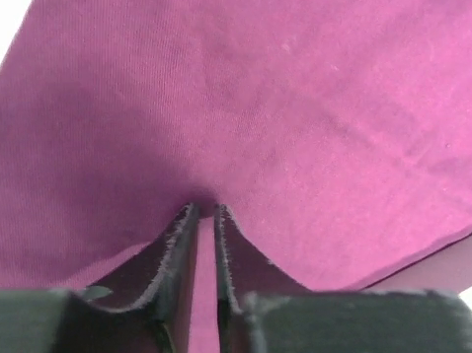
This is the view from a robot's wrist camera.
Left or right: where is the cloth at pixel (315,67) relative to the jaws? Right, judging by the image.
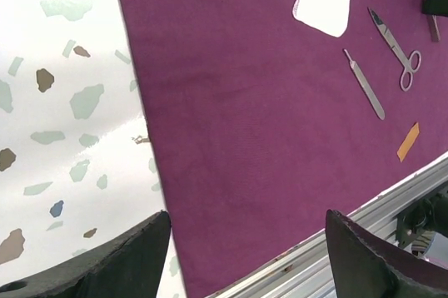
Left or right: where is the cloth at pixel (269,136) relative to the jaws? Right, judging by the image.
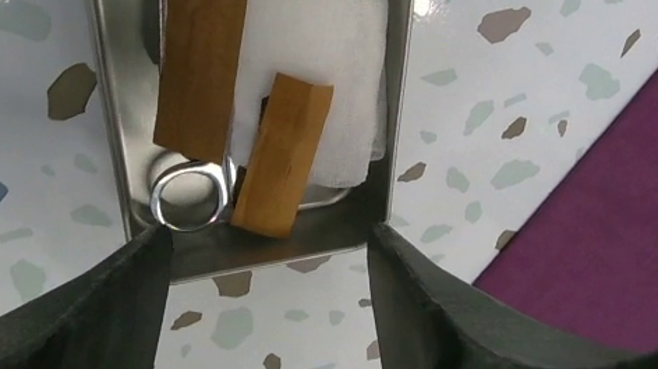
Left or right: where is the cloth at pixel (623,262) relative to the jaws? Right, judging by the image.
